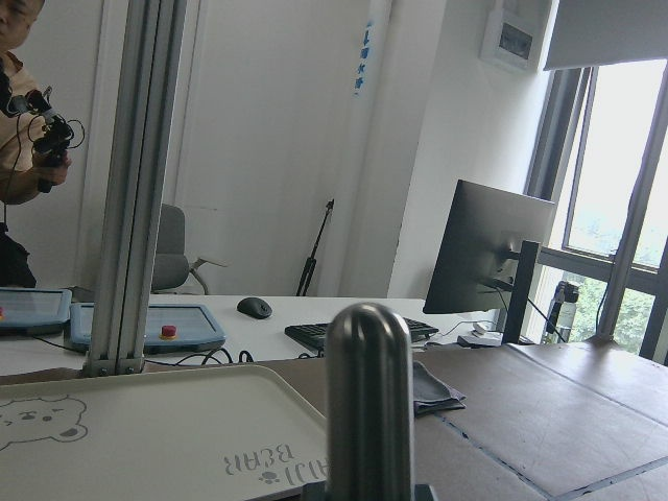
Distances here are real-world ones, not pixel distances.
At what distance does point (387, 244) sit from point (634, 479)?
1955mm

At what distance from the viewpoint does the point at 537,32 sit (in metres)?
2.658

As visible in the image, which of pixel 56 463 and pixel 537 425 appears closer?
pixel 56 463

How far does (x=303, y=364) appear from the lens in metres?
0.773

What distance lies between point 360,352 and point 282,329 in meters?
1.154

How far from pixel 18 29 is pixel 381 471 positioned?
1.480m

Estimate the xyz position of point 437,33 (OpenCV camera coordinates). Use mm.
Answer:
(489, -1040, 2299)

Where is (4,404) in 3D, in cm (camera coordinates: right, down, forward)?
(-35.2, 16.1, 51.5)

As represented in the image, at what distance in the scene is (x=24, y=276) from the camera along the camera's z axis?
4.229 feet

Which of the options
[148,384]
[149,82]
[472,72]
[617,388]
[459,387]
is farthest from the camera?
[472,72]

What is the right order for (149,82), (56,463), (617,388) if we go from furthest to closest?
1. (617,388)
2. (149,82)
3. (56,463)

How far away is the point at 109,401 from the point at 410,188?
202.9 centimetres

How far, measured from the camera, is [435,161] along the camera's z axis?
247.7 centimetres

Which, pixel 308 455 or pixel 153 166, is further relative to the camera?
pixel 153 166

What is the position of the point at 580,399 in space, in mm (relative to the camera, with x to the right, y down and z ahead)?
(427, 253, 841)

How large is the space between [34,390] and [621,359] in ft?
3.887

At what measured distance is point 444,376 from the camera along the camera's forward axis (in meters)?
0.839

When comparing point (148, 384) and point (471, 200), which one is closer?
point (148, 384)

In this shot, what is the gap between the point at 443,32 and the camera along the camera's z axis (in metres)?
2.303

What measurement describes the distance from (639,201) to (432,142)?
1.323 metres

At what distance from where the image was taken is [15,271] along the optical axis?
4.149ft

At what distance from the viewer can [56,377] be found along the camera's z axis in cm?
59.2

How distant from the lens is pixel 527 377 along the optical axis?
35.83 inches
